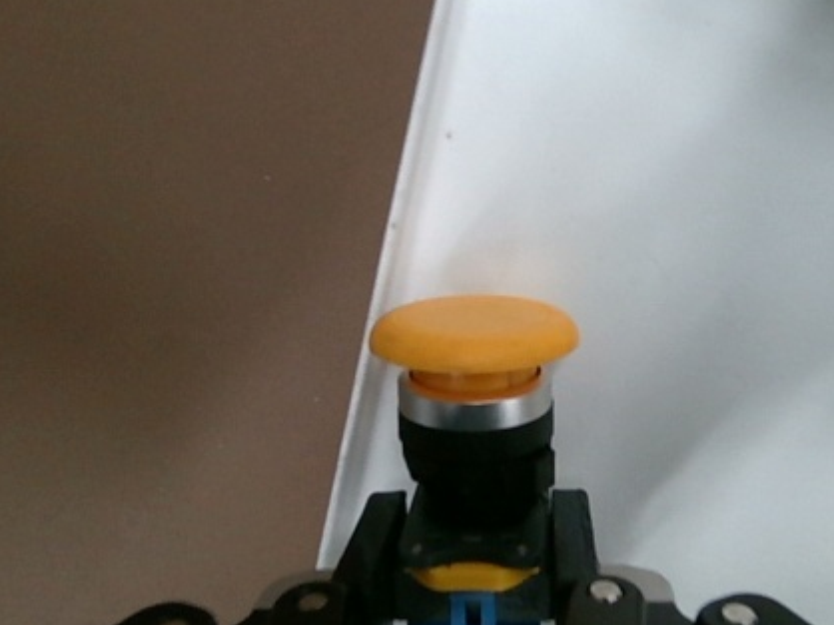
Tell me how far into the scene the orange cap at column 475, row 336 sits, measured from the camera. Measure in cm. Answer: The range from the camera to the orange cap at column 475, row 336 is 13.4 centimeters.
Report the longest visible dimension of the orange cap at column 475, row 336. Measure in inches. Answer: Physically, the orange cap at column 475, row 336 is about 1.4 inches in length.
